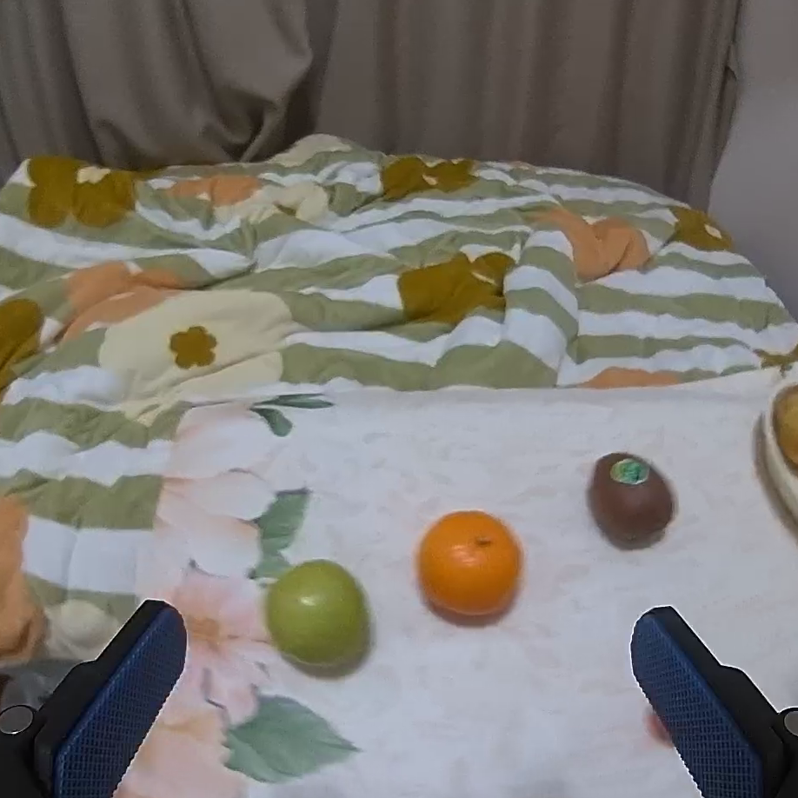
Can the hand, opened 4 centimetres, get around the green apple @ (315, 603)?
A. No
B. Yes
A. No
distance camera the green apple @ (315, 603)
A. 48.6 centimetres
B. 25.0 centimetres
B. 25.0 centimetres
